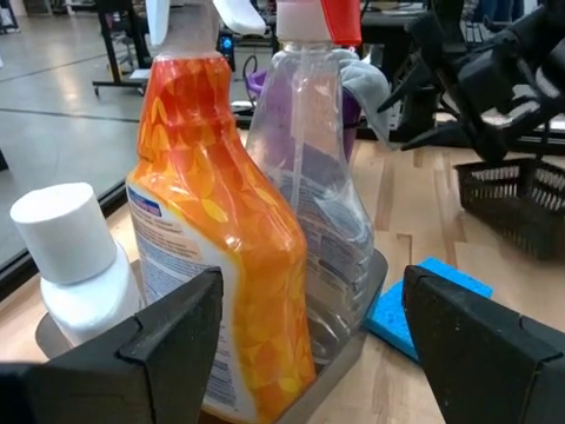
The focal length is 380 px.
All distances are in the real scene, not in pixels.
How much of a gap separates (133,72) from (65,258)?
4512 millimetres

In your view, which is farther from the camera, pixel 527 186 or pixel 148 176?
pixel 527 186

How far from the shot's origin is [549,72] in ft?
1.227

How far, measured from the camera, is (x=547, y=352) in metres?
0.060

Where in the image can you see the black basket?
(542, 206)

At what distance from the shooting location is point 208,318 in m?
0.090

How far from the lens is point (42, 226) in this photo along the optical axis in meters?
0.122

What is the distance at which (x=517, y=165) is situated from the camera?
0.473 metres

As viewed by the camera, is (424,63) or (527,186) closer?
(424,63)

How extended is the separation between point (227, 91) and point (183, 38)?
1.27 inches

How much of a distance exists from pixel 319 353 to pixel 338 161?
0.126m

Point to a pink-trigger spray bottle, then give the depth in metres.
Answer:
(318, 153), 0.219 metres

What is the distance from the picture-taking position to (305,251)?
0.203 m

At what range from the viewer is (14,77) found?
4664mm

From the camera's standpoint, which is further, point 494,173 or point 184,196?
point 494,173

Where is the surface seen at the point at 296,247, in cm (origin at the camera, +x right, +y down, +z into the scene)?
(0.7, 1.8, 19.4)

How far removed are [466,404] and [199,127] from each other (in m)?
0.158

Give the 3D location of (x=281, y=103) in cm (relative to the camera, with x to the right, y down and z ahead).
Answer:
(0.0, -6.1, 21.4)

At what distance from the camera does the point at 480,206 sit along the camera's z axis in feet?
1.451
